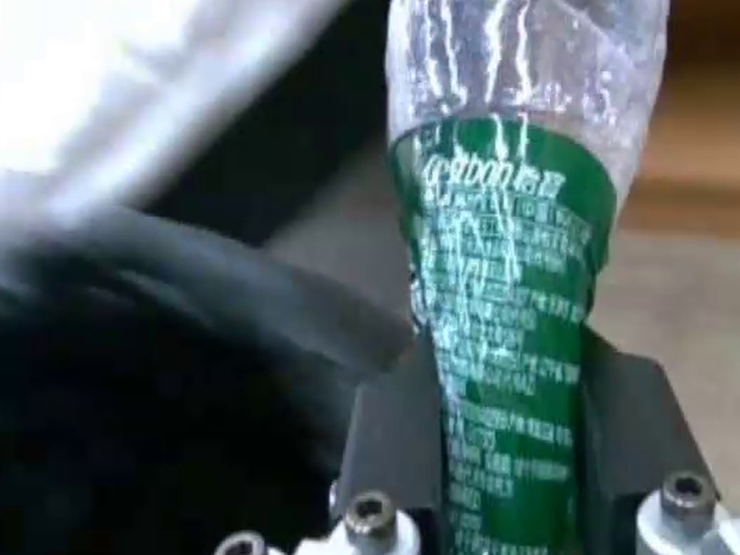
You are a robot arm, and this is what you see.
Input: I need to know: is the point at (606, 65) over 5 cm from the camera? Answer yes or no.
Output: Yes.
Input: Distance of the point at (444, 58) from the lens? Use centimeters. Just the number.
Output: 12.3
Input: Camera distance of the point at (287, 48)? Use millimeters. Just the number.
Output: 672
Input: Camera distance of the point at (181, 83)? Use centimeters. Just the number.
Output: 61.1
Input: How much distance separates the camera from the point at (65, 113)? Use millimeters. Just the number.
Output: 562
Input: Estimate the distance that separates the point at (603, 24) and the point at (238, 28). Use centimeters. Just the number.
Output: 55.4
